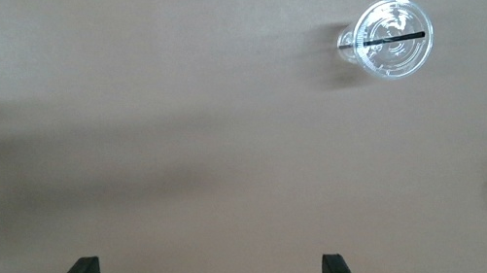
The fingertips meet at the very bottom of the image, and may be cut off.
If you want to line up with the cup at 388,41, is it a left or a right move?
Answer:
Right
The cup at 388,41 — depth (millimeters)?
Answer:
About 460 mm
